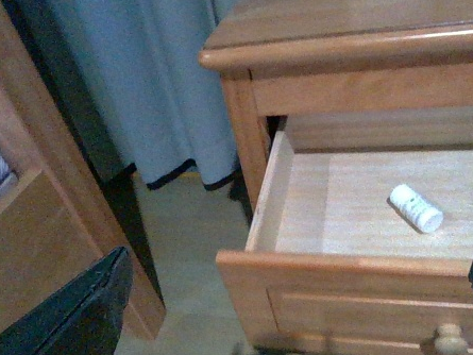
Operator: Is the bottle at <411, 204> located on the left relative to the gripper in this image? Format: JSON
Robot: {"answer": false}
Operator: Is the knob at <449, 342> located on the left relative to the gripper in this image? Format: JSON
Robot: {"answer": false}
